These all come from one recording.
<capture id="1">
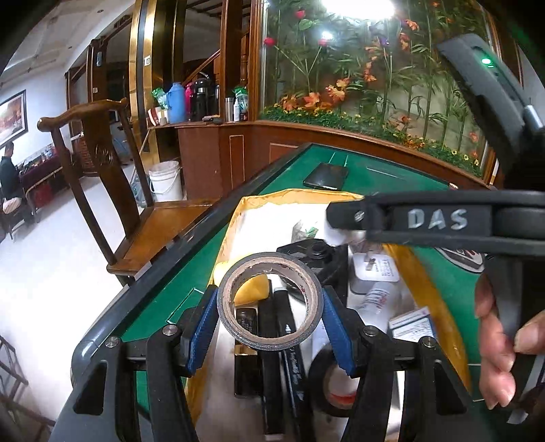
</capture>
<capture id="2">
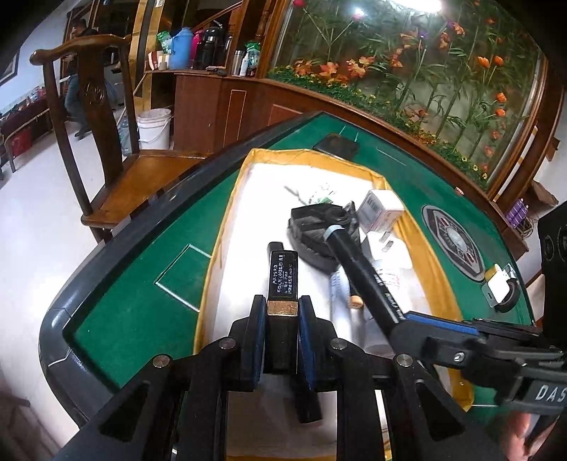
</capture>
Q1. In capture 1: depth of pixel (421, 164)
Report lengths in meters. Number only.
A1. 1.030

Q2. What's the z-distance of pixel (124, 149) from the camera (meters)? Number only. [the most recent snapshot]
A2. 1.376

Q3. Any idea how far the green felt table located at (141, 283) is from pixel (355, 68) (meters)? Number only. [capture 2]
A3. 1.422

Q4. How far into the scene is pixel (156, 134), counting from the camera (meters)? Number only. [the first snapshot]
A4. 1.580

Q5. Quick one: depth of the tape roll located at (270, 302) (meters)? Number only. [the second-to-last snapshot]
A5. 0.168

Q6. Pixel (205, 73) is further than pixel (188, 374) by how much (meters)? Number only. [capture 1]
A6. 1.300

